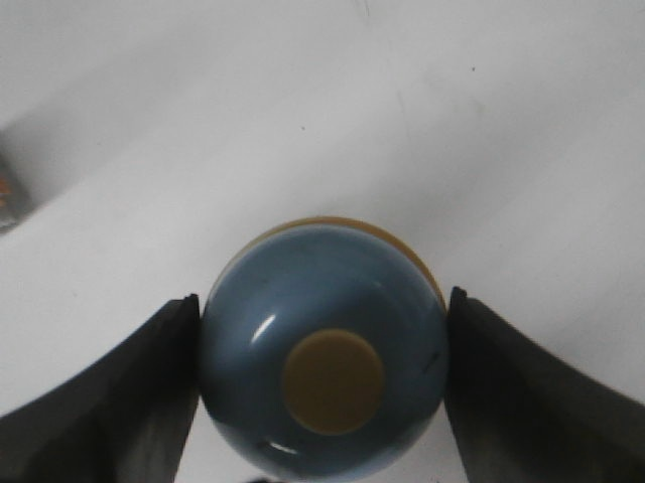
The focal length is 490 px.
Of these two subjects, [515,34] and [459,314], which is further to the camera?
[515,34]

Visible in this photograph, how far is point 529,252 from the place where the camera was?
205 millimetres

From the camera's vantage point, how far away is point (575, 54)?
22.0 centimetres

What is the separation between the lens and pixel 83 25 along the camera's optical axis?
21.2 cm

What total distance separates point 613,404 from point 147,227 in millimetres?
172

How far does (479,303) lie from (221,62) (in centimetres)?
15.5

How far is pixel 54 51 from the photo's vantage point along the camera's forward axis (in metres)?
0.209

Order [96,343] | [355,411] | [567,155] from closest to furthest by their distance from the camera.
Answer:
[355,411]
[96,343]
[567,155]

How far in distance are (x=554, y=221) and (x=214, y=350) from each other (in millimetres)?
162

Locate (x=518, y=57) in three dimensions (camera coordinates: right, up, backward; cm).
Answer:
(8.6, 7.1, -21.8)

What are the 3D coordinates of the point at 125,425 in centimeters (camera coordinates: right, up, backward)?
(-3.2, -3.3, -7.9)

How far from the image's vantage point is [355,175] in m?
0.207

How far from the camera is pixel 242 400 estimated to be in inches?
3.79

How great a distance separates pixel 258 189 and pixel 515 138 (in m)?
0.112

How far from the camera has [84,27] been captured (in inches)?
8.34

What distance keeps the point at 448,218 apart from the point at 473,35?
83 mm

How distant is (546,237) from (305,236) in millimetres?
141

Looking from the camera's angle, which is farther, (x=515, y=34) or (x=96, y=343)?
(x=515, y=34)

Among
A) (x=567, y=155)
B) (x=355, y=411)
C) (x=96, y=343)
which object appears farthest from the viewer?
(x=567, y=155)

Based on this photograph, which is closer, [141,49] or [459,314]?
[459,314]

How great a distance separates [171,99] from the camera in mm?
208

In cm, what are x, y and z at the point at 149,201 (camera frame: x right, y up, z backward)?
(-7.1, 0.7, -20.1)

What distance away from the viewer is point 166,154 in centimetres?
20.5
